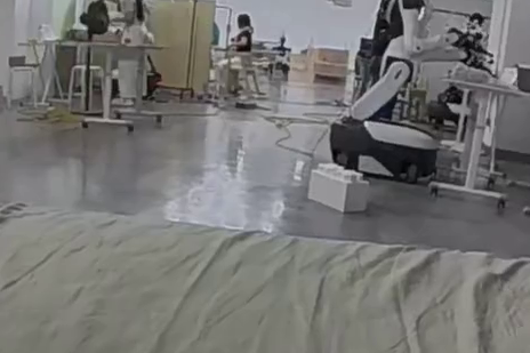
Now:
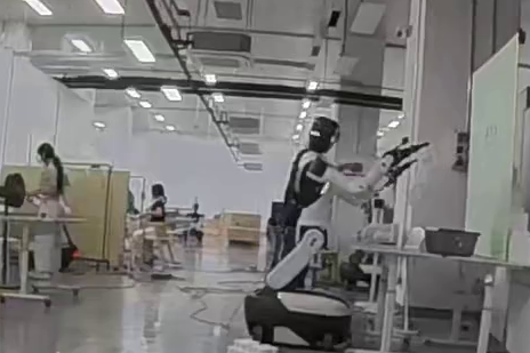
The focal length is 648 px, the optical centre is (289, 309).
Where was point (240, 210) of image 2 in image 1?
[328, 46]
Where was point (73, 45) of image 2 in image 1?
out of view
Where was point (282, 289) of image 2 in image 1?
[368, 118]
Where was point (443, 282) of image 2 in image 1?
out of view
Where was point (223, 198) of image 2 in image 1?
[311, 33]
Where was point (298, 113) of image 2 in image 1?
out of view
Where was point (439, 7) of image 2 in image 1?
out of view
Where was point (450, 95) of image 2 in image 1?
out of view
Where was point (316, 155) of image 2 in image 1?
out of view
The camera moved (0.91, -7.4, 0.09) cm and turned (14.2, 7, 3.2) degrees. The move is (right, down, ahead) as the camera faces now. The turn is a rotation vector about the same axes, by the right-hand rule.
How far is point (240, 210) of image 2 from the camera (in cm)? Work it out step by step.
In image 1: (328, 46)
Lens distortion: too large to triangulate
Depth ≈ 710.2 cm
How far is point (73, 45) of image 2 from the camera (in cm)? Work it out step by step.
In image 1: out of view, so can't triangulate
Depth ≈ 740.8 cm
